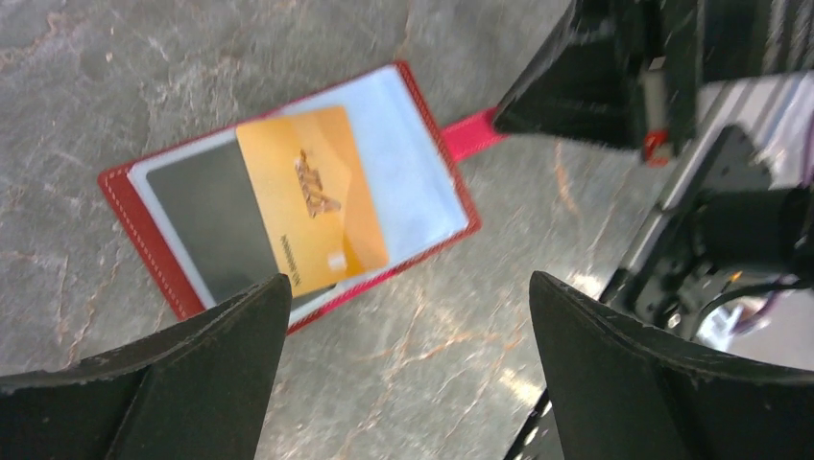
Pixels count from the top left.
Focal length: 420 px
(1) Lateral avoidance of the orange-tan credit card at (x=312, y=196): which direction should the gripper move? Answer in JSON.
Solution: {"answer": "right"}
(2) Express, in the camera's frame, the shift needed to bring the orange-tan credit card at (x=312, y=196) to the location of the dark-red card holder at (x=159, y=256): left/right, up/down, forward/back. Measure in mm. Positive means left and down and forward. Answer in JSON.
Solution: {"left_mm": 63, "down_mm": 28, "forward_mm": -21}
